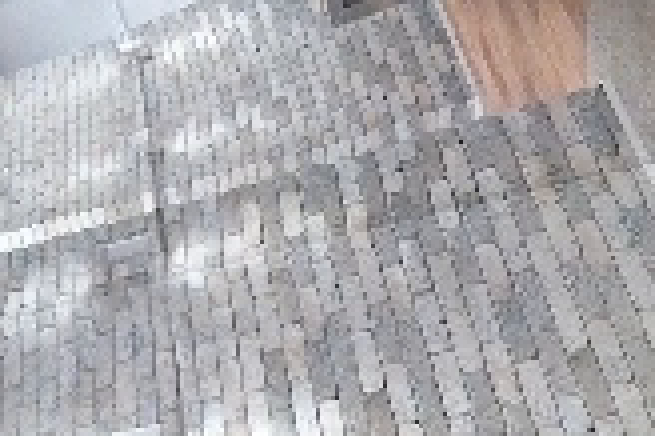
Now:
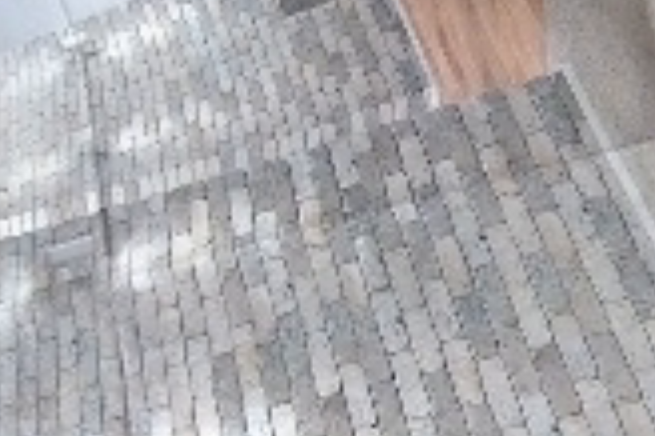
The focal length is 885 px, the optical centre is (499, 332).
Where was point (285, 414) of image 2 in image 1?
[332, 409]
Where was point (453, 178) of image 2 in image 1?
[496, 186]
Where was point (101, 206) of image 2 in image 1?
[157, 205]
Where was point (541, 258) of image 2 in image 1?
[578, 264]
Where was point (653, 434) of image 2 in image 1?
out of view
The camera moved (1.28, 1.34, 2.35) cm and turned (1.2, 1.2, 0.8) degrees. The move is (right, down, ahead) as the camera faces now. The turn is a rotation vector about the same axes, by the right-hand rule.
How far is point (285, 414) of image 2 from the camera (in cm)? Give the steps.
In image 1: (332, 409)
Lens distortion: small, but non-square pixels can throw off triangulation
Estimated depth ≈ 58.9 cm
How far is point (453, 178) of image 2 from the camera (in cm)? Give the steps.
In image 1: (496, 186)
Lens distortion: small, but non-square pixels can throw off triangulation
Estimated depth ≈ 57.0 cm
